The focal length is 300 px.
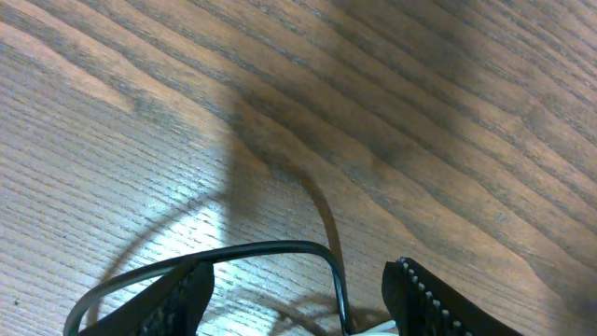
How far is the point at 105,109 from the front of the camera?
11.9cm

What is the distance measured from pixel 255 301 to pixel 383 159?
0.282 feet

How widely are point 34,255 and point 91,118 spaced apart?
0.064 meters

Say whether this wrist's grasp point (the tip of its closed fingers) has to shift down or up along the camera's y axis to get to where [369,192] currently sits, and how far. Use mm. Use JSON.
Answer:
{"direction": "up", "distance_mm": 23}

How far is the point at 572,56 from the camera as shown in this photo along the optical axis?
0.427 ft

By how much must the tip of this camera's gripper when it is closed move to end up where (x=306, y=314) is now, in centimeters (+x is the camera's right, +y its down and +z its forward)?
(0.4, 3.4, 4.5)

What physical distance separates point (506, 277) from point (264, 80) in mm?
146

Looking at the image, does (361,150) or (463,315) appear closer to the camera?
(463,315)

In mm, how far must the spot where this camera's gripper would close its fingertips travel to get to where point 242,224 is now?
44

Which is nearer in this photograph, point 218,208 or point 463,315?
point 463,315

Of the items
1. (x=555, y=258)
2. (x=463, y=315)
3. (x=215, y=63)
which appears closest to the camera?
(x=463, y=315)

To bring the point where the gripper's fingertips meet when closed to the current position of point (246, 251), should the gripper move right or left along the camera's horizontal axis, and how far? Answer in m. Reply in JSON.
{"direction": "left", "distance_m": 0.023}

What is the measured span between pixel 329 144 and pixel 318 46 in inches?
1.57

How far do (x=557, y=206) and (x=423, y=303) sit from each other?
109 millimetres

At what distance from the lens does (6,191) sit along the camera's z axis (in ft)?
0.399

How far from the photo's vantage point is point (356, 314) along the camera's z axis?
14.2cm

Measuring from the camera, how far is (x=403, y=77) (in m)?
0.126

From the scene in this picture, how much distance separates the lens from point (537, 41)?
12.8 centimetres

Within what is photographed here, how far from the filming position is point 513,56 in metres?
0.128

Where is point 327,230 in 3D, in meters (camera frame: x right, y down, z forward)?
(0.012, 0.027, 0.134)

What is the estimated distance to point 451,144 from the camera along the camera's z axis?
132mm

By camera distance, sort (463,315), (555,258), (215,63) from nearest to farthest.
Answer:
(463,315) → (215,63) → (555,258)

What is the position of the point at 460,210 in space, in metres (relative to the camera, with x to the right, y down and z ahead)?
(0.073, 0.019, 0.137)

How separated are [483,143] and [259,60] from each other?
10.3 centimetres

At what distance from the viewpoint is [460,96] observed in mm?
129

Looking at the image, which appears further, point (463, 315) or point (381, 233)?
point (381, 233)

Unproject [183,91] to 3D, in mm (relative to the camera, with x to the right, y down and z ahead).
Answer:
(-47, -31, 121)
